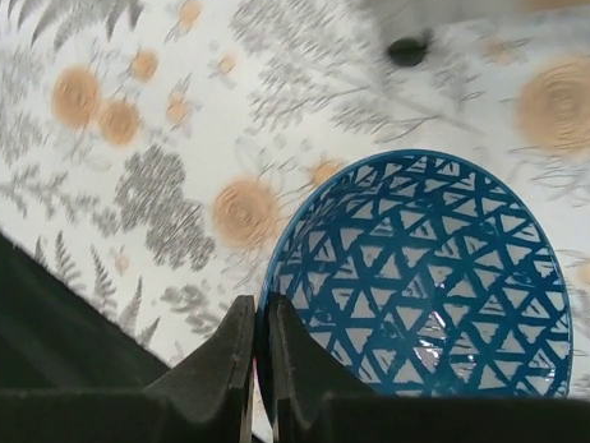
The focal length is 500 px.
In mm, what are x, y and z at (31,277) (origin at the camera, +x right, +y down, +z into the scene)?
(-187, 40, 344)

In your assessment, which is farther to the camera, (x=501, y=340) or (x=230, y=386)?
(x=501, y=340)

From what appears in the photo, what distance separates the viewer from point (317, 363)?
0.298ft

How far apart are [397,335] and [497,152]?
4.32 inches

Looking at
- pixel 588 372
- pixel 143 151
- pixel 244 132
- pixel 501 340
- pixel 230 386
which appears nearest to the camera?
pixel 230 386

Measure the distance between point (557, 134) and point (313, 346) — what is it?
7.69 inches

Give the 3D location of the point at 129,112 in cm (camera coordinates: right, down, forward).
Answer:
(-10.6, -6.9, 31.7)

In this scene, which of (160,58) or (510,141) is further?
(160,58)

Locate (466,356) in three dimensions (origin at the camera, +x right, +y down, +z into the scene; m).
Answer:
(0.066, 0.053, 0.195)

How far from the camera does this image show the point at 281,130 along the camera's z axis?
28.5cm

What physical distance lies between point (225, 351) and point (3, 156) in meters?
0.332

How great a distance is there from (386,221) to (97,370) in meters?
0.239

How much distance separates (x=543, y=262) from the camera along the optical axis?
183mm

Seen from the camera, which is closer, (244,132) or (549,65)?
(549,65)

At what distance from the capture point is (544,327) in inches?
7.23

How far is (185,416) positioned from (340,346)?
15.8cm

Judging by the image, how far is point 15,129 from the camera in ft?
1.142

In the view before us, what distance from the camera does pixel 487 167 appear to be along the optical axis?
0.823 ft

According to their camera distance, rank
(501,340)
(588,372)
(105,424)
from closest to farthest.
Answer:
(105,424), (501,340), (588,372)

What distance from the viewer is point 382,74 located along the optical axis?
26.7 cm

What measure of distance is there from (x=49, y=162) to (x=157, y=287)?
0.120m

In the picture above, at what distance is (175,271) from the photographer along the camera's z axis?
0.307 m

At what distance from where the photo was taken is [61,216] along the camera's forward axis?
335 mm
